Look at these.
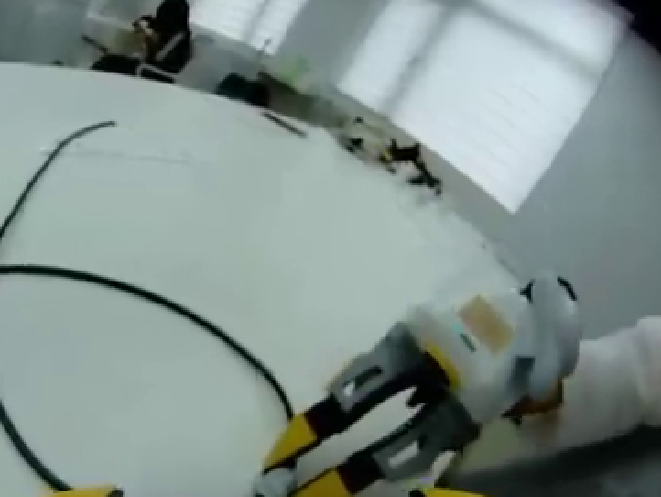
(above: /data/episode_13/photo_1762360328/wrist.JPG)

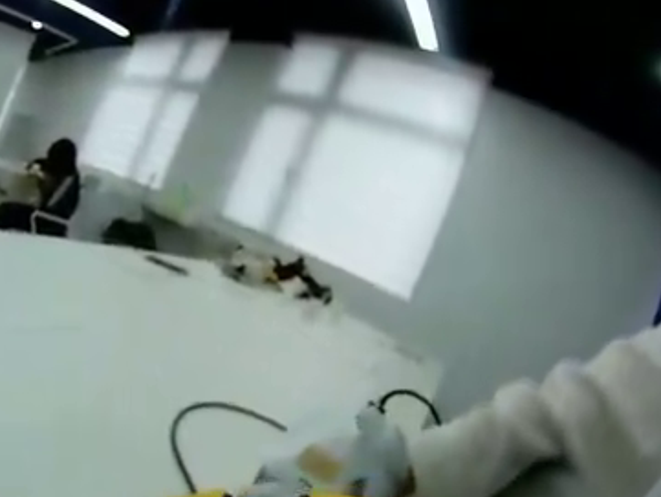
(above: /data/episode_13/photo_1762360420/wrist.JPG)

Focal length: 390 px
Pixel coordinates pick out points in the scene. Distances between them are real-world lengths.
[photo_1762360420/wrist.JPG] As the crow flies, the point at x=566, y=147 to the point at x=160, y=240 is 2915 millimetres.
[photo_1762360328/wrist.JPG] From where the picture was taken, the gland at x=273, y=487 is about 207 millimetres away.
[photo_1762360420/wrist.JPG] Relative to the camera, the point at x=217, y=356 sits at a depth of 735 millimetres.
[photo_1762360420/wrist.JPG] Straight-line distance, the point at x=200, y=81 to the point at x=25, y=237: 2783 millimetres.
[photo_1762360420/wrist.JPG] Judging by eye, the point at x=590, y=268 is 2148 millimetres from the camera.
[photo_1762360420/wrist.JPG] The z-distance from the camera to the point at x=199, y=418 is 478 millimetres.
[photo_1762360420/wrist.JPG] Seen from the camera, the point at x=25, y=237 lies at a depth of 895 millimetres.
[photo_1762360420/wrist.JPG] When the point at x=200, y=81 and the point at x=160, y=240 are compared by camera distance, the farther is the point at x=200, y=81.
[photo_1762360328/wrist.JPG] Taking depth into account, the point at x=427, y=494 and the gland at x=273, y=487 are 150 millimetres apart.
